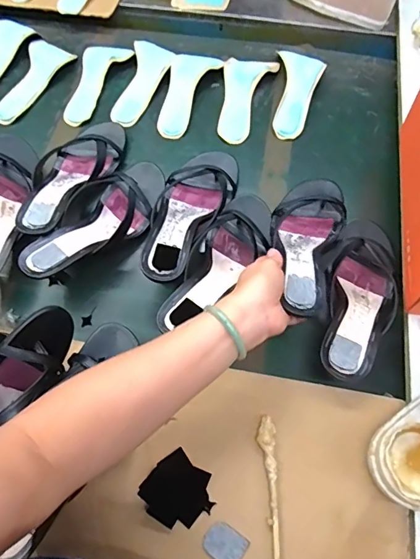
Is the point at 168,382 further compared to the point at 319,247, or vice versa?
the point at 319,247

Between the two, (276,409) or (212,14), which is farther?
(212,14)

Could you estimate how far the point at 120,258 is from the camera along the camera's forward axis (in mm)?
575

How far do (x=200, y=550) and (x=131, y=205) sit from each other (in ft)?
1.328

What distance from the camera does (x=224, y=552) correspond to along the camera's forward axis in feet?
1.375

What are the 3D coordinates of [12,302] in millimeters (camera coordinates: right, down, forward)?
(-257, 29, 564)

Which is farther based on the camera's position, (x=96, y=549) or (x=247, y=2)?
(x=247, y=2)

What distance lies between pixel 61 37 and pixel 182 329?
66.6 centimetres

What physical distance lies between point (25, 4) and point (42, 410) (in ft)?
2.645

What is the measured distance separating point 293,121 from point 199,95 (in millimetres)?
158

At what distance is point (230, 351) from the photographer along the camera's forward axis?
40.0cm

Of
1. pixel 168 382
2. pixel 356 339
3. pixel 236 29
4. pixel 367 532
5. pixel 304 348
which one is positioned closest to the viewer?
pixel 168 382

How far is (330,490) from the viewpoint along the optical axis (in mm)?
433

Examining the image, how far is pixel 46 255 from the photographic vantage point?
536 millimetres

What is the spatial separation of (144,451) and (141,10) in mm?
774

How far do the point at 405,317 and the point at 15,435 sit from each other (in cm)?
42.3

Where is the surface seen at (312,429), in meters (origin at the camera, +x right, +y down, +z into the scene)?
(0.107, 0.157, 0.454)

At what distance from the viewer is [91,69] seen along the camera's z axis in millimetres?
746

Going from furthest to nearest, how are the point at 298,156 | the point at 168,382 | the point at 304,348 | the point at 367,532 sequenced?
1. the point at 298,156
2. the point at 304,348
3. the point at 367,532
4. the point at 168,382

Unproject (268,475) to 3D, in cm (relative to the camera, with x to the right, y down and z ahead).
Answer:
(5.9, 19.8, 43.8)

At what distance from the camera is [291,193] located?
59.3 cm

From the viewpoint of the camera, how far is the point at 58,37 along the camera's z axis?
786mm

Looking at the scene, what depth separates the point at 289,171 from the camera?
2.160 ft
